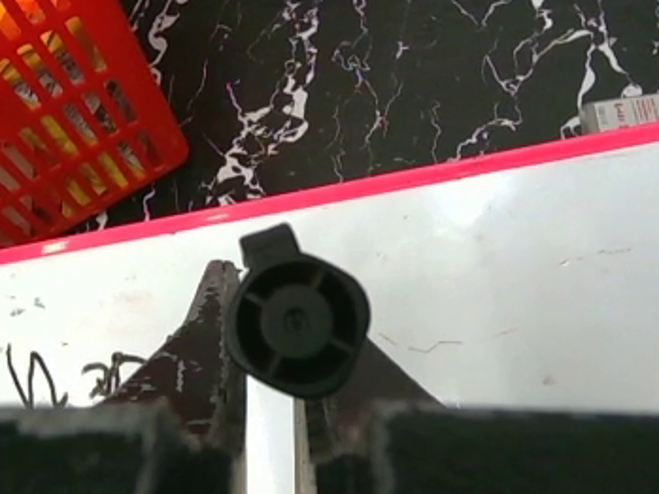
distance camera to the point at column 155, row 398:
8.4 cm
distance from camera to the point at column 206, row 157:
52.7 cm
camera range to the point at column 159, row 125:
47.8 cm
the point at column 72, row 283 z distance from camera:
26.4 cm
